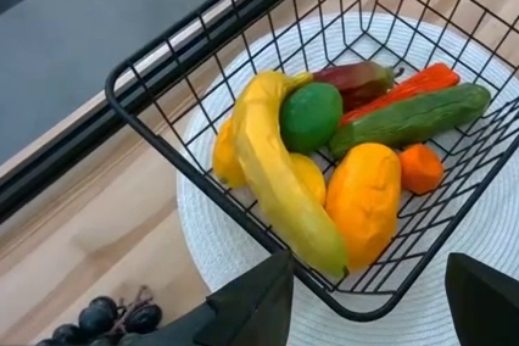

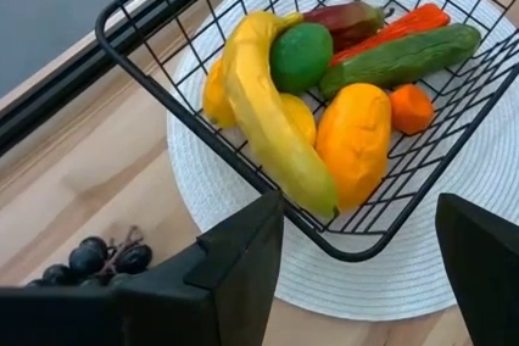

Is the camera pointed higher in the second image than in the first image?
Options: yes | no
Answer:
no
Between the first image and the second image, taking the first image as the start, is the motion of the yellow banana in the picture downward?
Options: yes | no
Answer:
no
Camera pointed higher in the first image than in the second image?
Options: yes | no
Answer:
yes
